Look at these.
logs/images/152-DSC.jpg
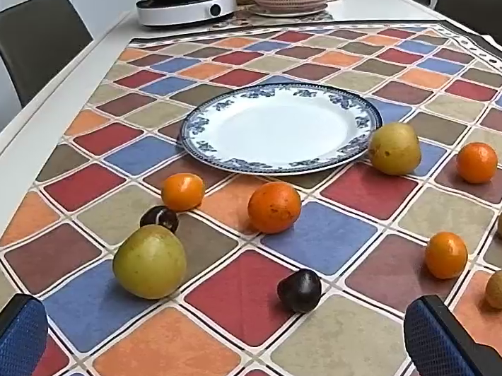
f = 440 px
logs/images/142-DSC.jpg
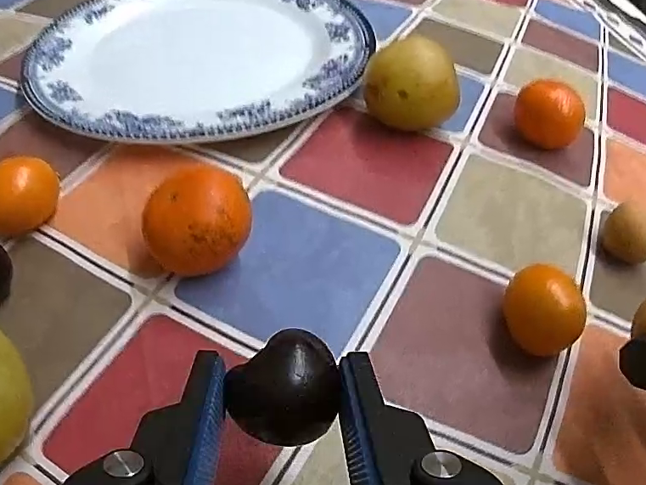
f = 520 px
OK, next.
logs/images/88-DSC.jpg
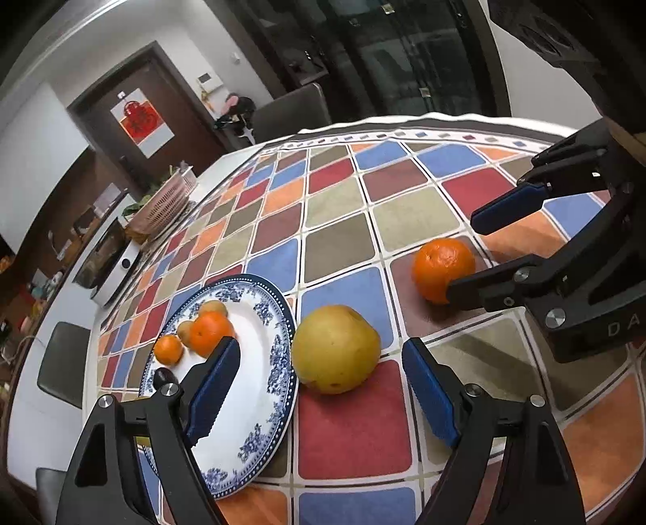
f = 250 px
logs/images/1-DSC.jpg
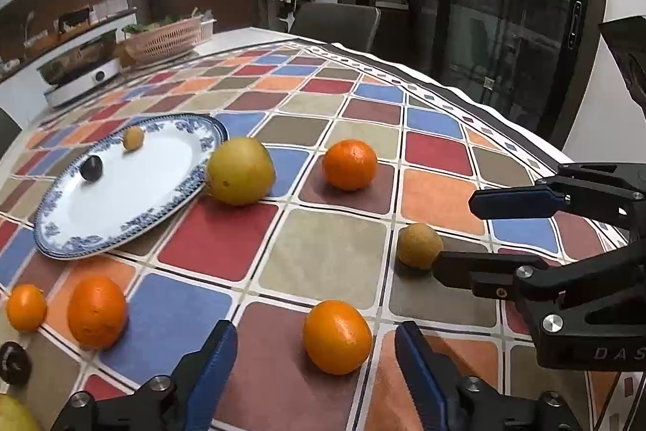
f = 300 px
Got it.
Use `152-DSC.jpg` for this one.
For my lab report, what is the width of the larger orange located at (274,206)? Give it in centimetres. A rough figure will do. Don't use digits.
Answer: Four centimetres.
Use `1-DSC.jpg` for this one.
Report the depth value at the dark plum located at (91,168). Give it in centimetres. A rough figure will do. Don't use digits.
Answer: Twenty-three centimetres.
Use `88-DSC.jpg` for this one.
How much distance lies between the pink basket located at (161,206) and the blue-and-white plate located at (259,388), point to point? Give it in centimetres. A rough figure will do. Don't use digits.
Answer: Sixty-two centimetres.
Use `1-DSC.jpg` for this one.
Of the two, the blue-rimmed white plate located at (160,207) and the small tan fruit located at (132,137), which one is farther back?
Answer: The small tan fruit.
